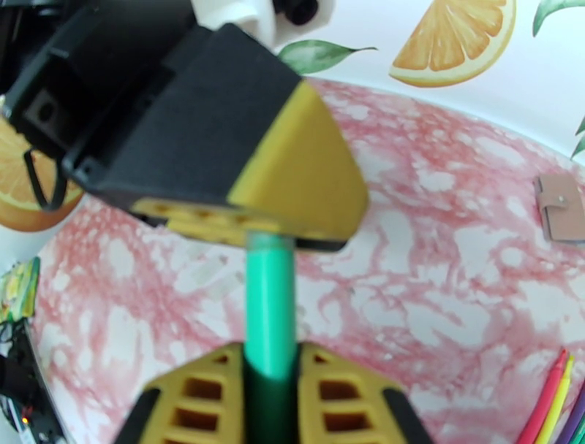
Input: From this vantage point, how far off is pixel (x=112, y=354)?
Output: around 28.0 centimeters
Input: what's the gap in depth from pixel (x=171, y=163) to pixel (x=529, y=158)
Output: around 24.6 centimeters
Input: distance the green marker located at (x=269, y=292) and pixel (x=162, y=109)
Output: around 5.7 centimeters
